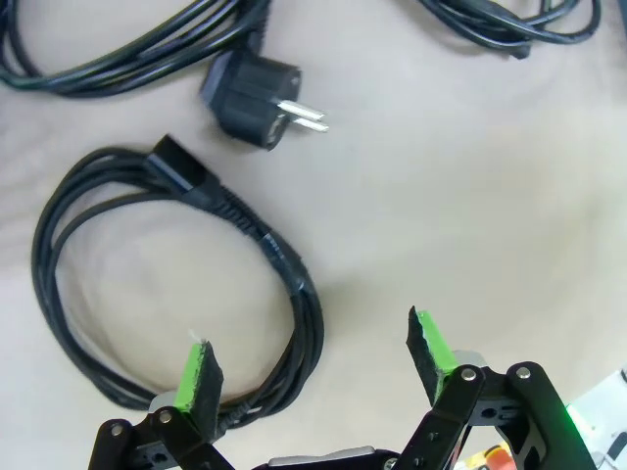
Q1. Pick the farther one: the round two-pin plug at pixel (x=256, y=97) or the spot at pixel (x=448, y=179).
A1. The spot at pixel (x=448, y=179)

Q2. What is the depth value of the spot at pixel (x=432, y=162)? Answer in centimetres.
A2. 17.7 centimetres

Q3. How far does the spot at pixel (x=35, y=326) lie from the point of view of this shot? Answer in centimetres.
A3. 17.2 centimetres

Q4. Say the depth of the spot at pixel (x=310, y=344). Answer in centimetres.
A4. 18.6 centimetres

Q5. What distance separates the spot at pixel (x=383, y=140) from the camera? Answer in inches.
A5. 6.7 inches

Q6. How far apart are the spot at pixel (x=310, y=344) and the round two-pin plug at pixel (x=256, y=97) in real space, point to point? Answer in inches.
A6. 5.0 inches

